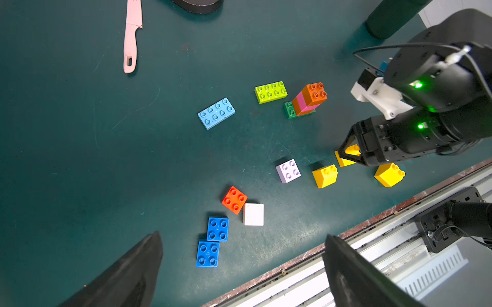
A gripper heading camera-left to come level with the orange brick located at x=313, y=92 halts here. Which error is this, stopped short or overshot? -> overshot
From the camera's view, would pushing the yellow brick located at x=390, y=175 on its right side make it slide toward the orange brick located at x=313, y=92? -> yes
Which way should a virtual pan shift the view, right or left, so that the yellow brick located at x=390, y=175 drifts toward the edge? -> left
